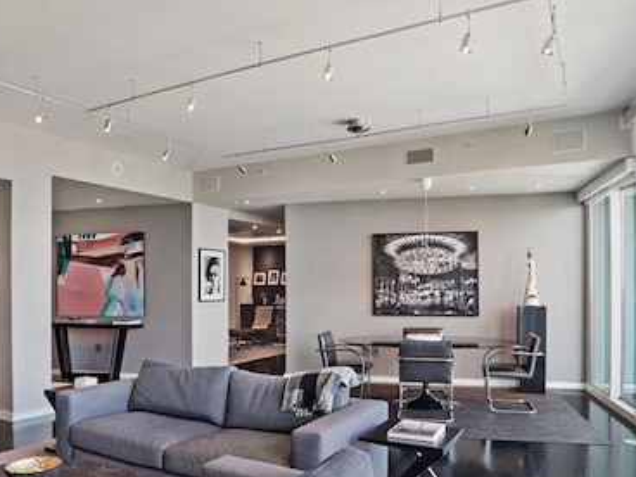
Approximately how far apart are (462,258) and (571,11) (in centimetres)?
495

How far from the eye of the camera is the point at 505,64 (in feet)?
15.4

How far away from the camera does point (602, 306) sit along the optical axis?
24.8 feet

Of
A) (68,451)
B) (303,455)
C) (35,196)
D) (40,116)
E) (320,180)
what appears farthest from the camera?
(320,180)

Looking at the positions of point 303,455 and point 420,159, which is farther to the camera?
point 420,159

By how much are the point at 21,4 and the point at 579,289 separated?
7.48m

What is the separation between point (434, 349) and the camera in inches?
235

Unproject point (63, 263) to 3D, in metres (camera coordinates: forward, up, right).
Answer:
(8.95, -0.42, -4.24)

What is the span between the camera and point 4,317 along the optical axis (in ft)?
18.9

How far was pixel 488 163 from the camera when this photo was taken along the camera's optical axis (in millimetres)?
6661

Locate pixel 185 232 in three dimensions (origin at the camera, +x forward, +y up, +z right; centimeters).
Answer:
(845, 8, -204)

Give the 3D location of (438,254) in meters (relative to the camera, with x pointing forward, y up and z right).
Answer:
(8.51, -0.27, 1.78)

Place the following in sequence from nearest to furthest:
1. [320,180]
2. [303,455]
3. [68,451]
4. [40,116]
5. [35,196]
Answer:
[303,455] → [68,451] → [40,116] → [35,196] → [320,180]

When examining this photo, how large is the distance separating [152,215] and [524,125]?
5.43 m

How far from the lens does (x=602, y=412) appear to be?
647 cm

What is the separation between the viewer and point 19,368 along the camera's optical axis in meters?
5.74

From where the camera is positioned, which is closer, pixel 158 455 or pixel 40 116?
pixel 158 455

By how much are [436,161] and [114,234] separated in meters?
5.10

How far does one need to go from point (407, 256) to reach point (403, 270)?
22cm

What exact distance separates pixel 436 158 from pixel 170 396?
4358mm

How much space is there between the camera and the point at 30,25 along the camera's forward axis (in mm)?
3687

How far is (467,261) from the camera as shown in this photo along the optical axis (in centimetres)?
840
